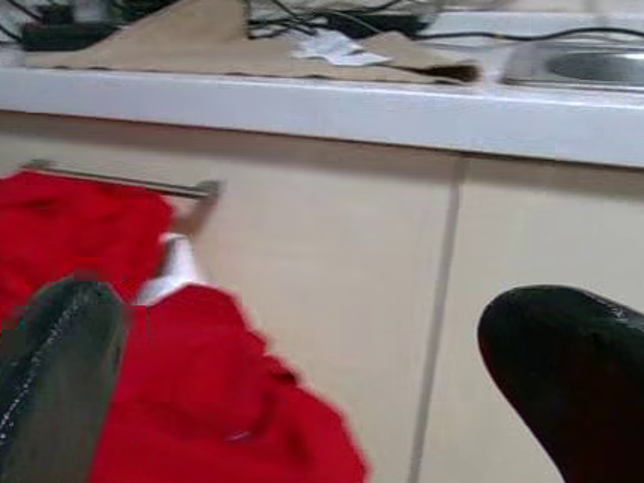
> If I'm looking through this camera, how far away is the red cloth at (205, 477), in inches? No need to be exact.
Around 9 in
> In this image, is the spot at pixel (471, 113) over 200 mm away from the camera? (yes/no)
Yes
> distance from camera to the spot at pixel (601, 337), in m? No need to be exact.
Around 0.08 m
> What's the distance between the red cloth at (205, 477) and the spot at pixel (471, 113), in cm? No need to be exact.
Around 28 cm
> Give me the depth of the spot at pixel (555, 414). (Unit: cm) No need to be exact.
Around 9 cm
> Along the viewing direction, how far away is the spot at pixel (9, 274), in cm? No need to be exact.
Around 35 cm
